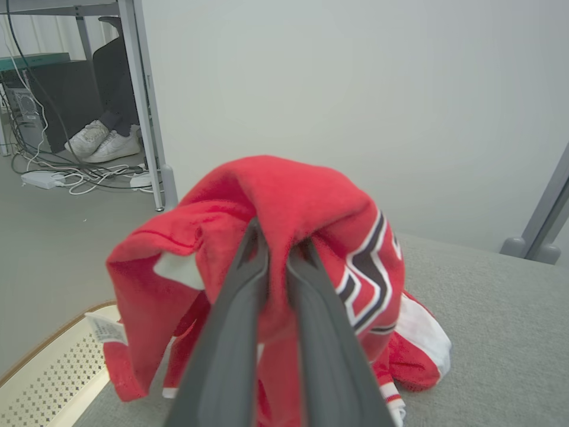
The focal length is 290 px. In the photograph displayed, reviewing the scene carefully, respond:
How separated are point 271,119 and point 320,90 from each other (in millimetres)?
144

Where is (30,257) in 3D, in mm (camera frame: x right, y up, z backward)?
(-813, -140, -907)

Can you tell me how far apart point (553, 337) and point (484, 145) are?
0.43 metres

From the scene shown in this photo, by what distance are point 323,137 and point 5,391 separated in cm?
73.4

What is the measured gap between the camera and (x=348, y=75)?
61.1 cm

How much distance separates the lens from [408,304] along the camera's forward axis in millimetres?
245

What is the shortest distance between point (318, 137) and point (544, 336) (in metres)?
0.55

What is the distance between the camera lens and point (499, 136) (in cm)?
56.2

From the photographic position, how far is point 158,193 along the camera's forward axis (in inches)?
42.08

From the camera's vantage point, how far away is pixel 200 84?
0.75 meters

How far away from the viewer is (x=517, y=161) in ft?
1.87

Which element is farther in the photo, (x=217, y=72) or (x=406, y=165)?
(x=217, y=72)

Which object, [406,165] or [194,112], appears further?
[194,112]

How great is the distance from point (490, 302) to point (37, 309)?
98.2 centimetres

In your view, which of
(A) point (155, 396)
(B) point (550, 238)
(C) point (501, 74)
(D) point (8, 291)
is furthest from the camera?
(D) point (8, 291)

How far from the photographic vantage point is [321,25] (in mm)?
584

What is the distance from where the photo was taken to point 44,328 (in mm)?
689

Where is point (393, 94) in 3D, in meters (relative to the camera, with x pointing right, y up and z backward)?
(0.228, 0.248, -0.596)

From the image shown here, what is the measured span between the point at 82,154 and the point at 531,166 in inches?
68.49

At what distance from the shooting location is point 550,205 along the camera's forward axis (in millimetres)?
588

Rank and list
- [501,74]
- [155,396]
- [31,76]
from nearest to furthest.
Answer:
[155,396]
[501,74]
[31,76]

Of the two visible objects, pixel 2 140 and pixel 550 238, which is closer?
pixel 550 238

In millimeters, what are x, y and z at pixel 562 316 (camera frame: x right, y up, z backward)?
(287, -107, -290)
